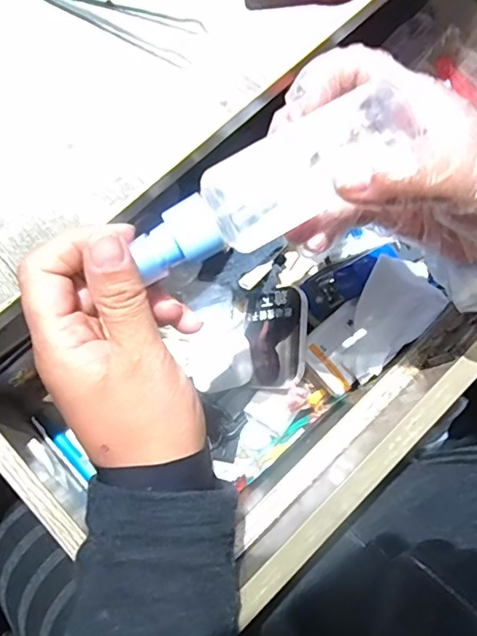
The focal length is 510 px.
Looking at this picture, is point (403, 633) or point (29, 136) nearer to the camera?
point (403, 633)

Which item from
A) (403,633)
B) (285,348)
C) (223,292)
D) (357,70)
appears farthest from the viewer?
(223,292)

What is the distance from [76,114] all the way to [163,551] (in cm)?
25.4

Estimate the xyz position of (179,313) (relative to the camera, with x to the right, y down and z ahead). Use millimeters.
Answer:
(-29, -2, 249)

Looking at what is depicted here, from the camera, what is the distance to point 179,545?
8.19 inches

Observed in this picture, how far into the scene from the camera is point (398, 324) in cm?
38.0

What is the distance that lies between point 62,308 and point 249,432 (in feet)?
0.834

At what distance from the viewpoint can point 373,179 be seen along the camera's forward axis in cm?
21.2

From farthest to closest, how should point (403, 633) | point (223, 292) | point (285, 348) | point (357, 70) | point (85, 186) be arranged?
point (223, 292), point (285, 348), point (85, 186), point (357, 70), point (403, 633)

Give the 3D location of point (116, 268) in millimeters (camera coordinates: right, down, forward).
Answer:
(-50, -20, 209)

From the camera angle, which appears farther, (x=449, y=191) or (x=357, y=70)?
(x=357, y=70)

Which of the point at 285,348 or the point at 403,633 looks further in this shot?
the point at 285,348

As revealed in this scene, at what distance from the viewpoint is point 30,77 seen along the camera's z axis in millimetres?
322

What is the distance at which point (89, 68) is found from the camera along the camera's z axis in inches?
12.76

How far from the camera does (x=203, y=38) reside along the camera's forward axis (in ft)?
1.068

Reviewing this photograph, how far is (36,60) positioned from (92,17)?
0.046 metres

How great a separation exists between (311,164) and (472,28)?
340 mm

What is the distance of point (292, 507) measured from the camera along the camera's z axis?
1.112 ft

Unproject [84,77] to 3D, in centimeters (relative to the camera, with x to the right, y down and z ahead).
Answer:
(-9.7, -15.1, 32.2)

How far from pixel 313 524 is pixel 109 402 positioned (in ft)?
0.491

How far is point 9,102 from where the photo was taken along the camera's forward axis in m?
0.316

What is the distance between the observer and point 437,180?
20.6 centimetres

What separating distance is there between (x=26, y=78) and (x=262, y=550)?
333 mm
